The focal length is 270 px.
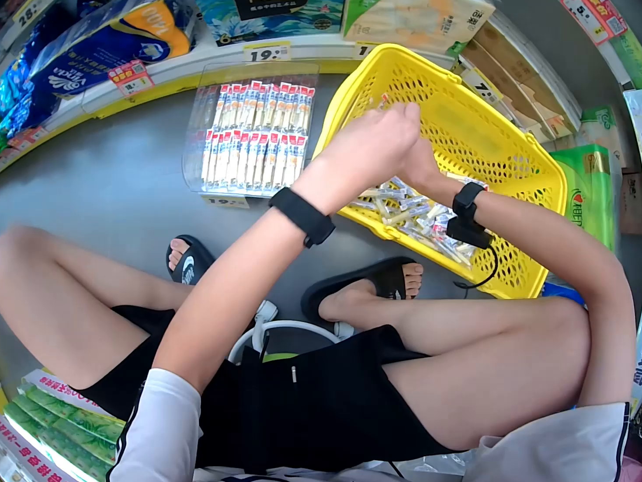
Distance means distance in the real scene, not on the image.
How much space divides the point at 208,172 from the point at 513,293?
67.9cm

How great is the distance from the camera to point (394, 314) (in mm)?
380

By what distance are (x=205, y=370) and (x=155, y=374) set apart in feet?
0.170

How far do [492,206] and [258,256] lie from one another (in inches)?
10.65

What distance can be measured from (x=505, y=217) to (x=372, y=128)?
0.185m

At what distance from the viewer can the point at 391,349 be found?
0.330 metres

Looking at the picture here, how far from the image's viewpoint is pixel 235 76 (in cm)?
54.6

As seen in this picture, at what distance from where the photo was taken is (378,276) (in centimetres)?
56.2

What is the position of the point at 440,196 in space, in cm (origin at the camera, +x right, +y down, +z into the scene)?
(16.2, -6.3, 33.6)

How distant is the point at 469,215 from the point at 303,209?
0.705 ft

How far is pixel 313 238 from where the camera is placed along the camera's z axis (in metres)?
0.237

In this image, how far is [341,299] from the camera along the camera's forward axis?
0.523 meters

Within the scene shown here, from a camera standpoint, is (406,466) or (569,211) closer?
(569,211)

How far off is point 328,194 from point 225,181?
38.4 cm

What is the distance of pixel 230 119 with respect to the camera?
53.7cm

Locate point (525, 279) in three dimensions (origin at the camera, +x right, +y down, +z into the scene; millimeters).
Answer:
(396, 66, 405)

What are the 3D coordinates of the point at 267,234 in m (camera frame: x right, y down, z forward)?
(-0.047, -0.006, 0.235)

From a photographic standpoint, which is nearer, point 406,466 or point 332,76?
point 332,76

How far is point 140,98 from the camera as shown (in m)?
0.552

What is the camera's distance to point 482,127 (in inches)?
16.46
